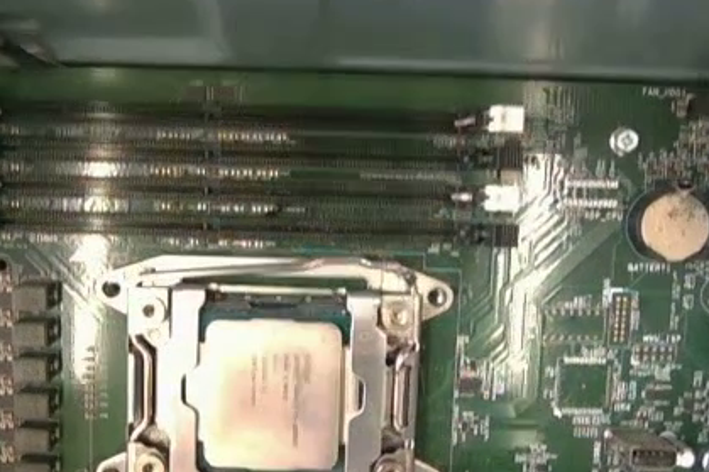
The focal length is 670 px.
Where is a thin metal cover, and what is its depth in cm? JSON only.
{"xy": [266, 383], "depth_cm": 18.8}
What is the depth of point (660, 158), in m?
0.19
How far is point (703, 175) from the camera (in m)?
0.19
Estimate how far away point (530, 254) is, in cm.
19.4
